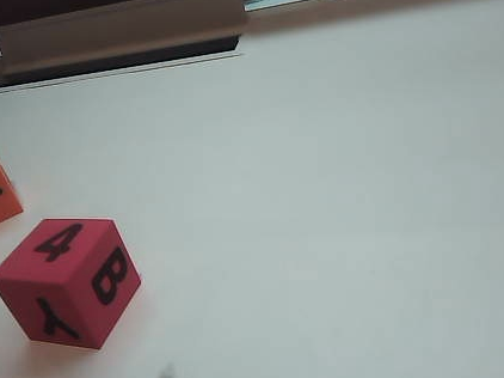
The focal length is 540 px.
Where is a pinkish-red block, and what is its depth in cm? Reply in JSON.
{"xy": [69, 280], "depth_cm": 27.4}
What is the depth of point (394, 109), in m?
0.431
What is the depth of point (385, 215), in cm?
32.9
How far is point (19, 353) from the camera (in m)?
0.309
